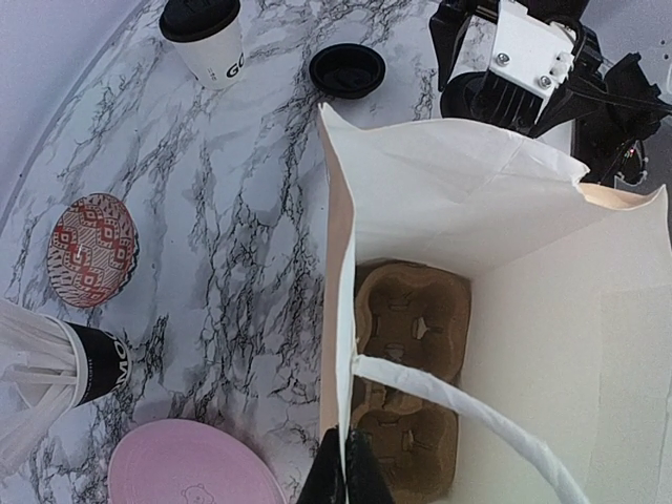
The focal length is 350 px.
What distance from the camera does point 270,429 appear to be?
314 millimetres

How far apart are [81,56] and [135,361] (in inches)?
18.84

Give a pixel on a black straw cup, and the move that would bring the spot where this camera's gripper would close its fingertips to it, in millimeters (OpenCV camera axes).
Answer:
(89, 363), offset (-212, 34, 143)

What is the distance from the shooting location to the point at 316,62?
1.243 ft

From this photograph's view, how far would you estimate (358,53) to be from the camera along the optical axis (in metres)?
0.385

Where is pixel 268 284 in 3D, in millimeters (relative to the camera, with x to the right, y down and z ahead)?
(-73, 24, 344)

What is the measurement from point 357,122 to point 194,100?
206mm

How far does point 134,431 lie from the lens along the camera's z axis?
0.910 feet

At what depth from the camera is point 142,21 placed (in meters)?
0.421

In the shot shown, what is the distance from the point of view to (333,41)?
0.412 metres

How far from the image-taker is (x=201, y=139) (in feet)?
1.230

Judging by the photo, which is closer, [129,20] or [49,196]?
[49,196]

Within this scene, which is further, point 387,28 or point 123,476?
point 387,28

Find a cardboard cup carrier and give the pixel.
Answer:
(412, 315)

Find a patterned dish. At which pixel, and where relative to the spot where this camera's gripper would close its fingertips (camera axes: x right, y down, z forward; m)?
(95,250), offset (-0.279, -0.063, 0.239)

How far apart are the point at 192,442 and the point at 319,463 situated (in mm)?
299

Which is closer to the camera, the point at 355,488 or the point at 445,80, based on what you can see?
the point at 355,488

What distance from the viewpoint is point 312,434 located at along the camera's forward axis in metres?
0.315

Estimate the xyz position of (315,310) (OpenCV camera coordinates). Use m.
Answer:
(-0.026, 0.049, 0.338)

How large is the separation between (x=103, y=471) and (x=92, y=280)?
22.2 centimetres

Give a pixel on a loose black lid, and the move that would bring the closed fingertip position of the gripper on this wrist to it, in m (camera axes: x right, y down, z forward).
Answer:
(347, 69), offset (0.004, -0.286, 0.303)
